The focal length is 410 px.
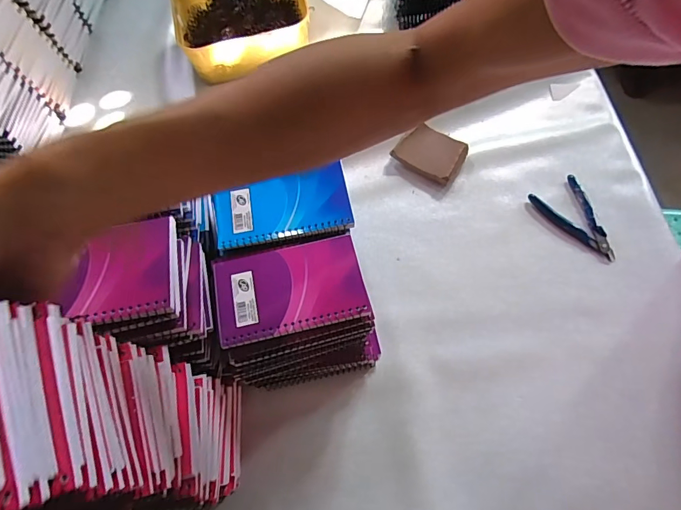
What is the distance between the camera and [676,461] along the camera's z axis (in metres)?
0.383

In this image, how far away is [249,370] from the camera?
0.393 meters

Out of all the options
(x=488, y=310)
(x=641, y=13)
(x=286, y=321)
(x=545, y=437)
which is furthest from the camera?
(x=488, y=310)

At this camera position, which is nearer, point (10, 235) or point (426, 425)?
point (10, 235)

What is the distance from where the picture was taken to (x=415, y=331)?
466mm

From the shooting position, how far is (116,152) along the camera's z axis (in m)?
0.207

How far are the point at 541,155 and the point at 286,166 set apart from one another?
44.5 centimetres

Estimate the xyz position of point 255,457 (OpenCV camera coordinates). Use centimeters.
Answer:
(-8.5, 20.5, 41.5)

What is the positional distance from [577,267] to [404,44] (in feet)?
1.213

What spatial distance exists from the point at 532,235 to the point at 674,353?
7.60 inches

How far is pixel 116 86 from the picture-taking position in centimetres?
70.9

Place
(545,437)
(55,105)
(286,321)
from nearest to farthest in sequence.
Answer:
(286,321), (545,437), (55,105)

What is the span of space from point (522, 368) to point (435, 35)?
355mm

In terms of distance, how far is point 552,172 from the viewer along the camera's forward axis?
1.796 ft

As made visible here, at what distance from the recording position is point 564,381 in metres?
0.430

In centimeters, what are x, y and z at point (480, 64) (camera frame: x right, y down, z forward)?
(8.0, -10.9, 23.0)

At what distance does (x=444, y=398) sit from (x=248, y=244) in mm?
261

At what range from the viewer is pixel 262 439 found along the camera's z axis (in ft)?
1.388

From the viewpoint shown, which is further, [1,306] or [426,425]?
[426,425]

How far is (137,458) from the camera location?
24.7 centimetres

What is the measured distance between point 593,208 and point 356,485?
441 millimetres

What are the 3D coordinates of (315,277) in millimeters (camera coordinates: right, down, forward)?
(-22, 21, 377)

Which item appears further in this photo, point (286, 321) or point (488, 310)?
point (488, 310)
